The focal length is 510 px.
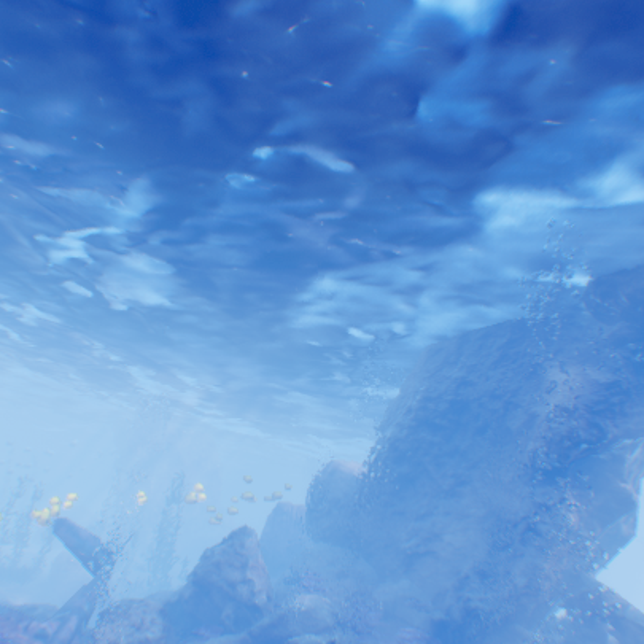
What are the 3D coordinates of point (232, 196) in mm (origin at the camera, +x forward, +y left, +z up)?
(12310, 2128, 2928)

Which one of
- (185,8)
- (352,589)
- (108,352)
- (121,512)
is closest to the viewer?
(185,8)

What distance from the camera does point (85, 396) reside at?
1663 inches

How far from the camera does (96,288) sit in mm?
18986

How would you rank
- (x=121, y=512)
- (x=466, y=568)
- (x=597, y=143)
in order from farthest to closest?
(x=121, y=512), (x=466, y=568), (x=597, y=143)

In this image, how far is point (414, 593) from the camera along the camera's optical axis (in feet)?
53.4

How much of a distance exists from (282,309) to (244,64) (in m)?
10.3

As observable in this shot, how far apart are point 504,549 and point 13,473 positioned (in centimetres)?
3670

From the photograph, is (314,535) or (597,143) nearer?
(597,143)

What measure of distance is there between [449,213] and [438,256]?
193 centimetres

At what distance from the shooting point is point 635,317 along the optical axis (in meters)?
13.4

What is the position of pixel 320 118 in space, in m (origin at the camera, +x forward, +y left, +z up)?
(9.67, 0.04, 3.68)

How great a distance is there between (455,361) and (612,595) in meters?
8.14

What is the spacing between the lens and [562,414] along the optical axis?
45.1 feet

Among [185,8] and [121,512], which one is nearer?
[185,8]

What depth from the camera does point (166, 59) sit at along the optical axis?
8904 millimetres

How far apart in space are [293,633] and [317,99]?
1467cm

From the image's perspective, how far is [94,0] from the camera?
807 centimetres

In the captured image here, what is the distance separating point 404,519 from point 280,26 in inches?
619

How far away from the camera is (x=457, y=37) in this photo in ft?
25.8

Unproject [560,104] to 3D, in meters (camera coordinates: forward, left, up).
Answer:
(8.70, -3.86, 3.49)

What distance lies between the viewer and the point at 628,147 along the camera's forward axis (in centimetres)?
934

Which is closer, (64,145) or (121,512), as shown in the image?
(64,145)
